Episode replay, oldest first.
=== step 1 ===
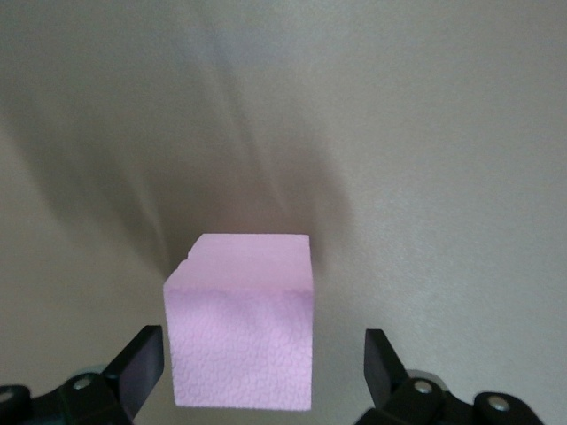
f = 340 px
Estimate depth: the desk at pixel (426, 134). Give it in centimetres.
17.5 cm.

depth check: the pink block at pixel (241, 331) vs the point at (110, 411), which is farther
The pink block at pixel (241, 331).

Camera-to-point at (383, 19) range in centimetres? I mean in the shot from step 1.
16.1 cm.

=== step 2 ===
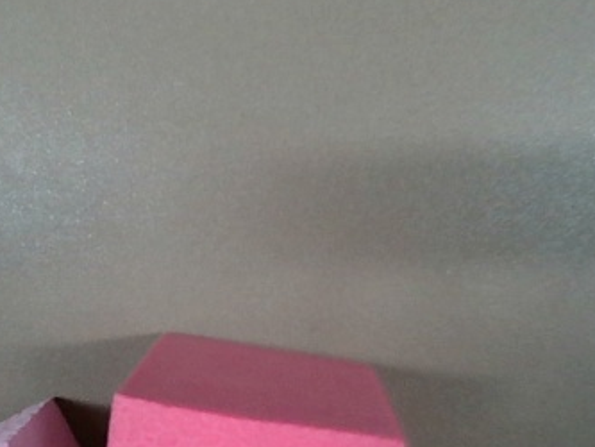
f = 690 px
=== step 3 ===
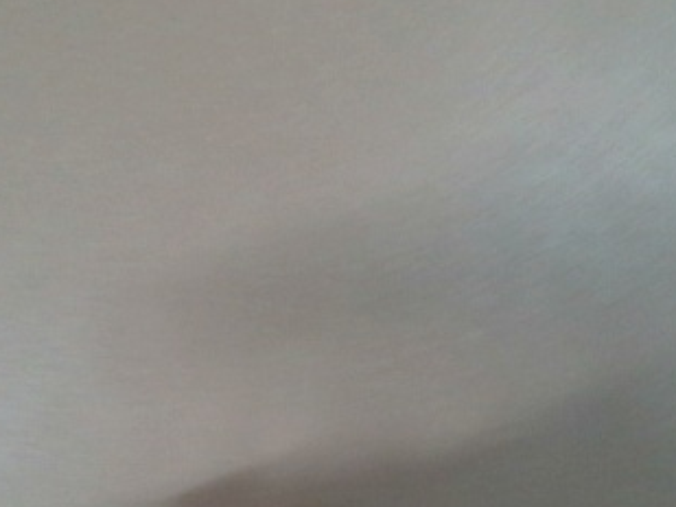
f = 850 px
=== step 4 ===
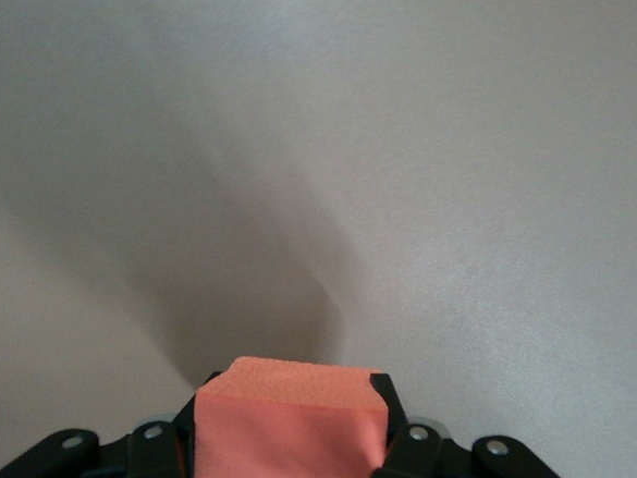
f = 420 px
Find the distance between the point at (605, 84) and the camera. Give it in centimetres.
18.6 cm.

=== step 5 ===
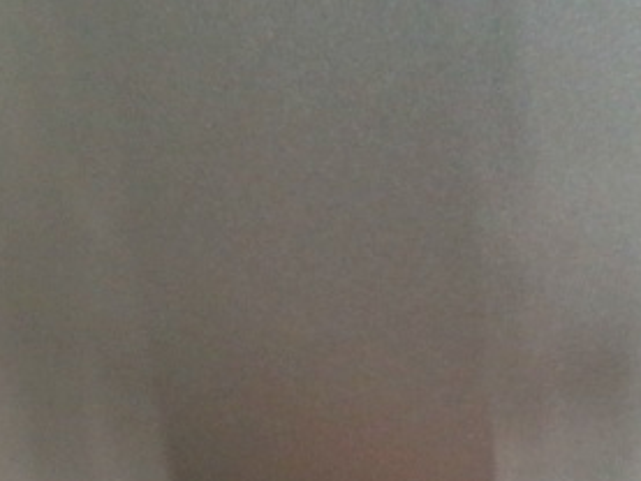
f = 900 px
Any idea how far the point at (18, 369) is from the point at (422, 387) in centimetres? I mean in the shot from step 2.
11.9 cm.

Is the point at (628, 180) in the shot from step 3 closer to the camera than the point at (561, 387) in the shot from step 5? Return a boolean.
False

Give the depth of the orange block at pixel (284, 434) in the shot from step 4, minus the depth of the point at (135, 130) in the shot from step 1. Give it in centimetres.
-6.0 cm.

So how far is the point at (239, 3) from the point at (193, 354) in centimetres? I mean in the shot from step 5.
7.3 cm.

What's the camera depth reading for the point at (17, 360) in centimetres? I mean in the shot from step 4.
21.7 cm.

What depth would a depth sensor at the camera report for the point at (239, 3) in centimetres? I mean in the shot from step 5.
18.6 cm.

